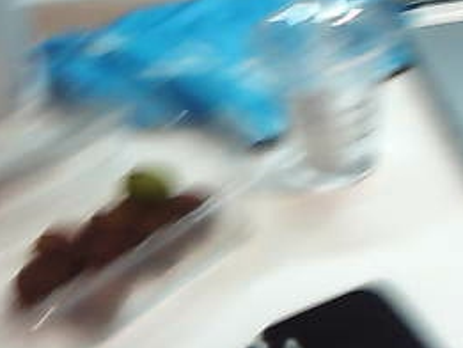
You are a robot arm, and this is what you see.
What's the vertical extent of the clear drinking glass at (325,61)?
It stands 4.3in high.
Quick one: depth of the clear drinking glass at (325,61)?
It's about 19.1in away.
